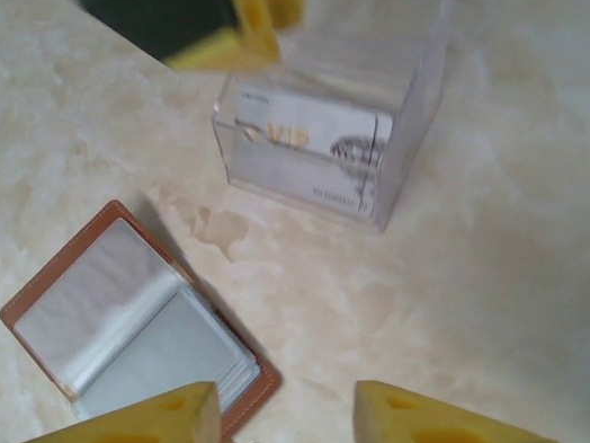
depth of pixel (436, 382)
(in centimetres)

Its depth is about 21.3 cm.

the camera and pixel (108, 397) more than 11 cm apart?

Yes.

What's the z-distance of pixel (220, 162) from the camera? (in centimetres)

The depth is 29.6 cm.

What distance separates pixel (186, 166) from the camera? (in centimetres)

Approximately 30.2 cm.

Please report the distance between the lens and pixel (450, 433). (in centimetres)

The depth is 6.9 cm.

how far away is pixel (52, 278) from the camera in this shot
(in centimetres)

27.2 cm.

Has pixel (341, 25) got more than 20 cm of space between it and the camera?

Yes.

